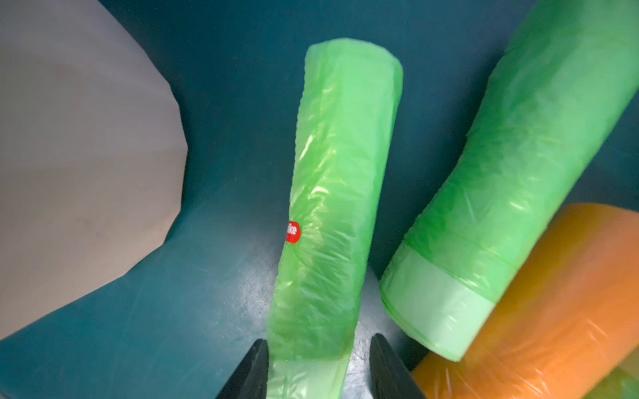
Question: Sideways bump of the orange roll at (560, 330) with the gripper: leading edge is left or right, camera view? Answer in JSON.
Answer: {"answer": "right"}

Question: Taking x as the pixel column, increasing rightward, which object would argmax over x return: the labelled green roll at (353, 76) or the orange roll at (560, 330)? Answer in JSON.
Answer: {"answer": "the orange roll"}

